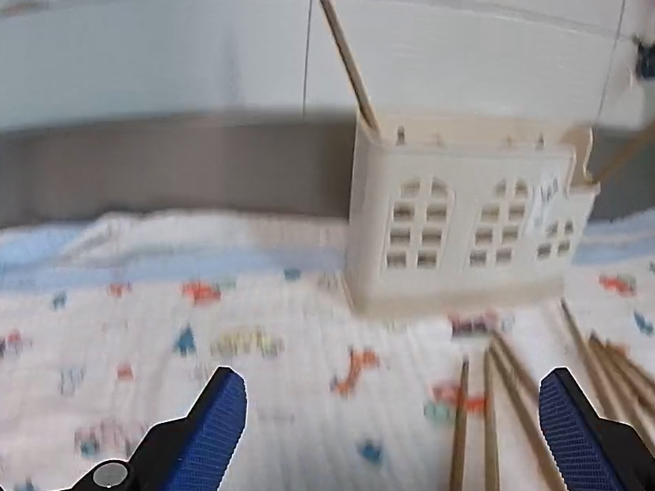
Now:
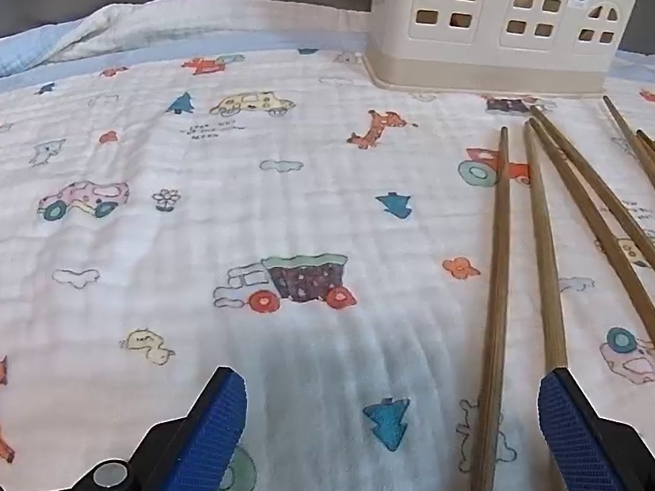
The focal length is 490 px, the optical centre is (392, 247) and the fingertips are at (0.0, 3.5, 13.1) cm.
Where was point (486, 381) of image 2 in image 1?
out of view
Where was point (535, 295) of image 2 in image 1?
out of view
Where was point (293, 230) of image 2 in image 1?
[289, 479]
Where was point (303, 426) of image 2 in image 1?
out of view
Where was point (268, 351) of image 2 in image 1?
out of view
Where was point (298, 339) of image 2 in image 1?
out of view
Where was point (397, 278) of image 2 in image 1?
out of view
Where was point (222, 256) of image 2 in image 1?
out of view
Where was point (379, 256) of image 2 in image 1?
out of view
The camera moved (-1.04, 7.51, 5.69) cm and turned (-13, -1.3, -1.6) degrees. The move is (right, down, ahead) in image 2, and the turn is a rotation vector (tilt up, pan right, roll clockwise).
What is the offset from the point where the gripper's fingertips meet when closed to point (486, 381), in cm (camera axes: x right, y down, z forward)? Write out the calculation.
In image 1: out of view, so can't triangulate
Estimated depth ≈ 16.7 cm
Right of the camera ≈ 3.3 cm
Down from the camera ≈ 4.7 cm
From the fingertips = (right, down, depth) - fingertips = (3.3, 4.7, 16.7) - (0.0, 3.5, 13.1) = (3.3, 1.2, 3.6) cm
Between the fingers? no
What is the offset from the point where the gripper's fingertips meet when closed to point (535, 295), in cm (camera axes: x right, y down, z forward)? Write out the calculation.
In image 1: out of view, so can't triangulate
Estimated depth ≈ 20.0 cm
Right of the camera ≈ 6.1 cm
Down from the camera ≈ 2.0 cm
From the fingertips = (right, down, depth) - fingertips = (6.1, 2.0, 20.0) - (0.0, 3.5, 13.1) = (6.1, -1.5, 6.9) cm
Between the fingers? no
